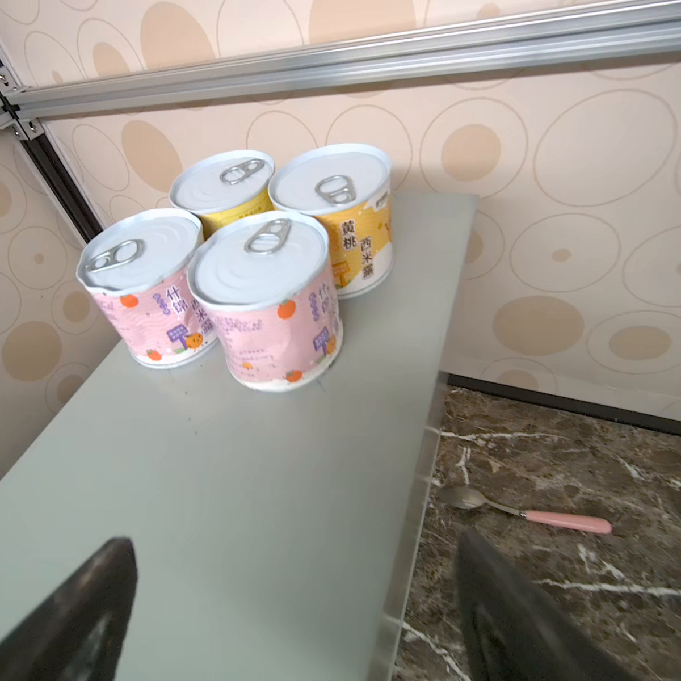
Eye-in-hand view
Does the pink cans @ (261,307) lie on the left-hand or right-hand side of the gripper?
Left
Checking: how far is the pink cans @ (261,307) from my camera right now? No need to be exact.
7 inches
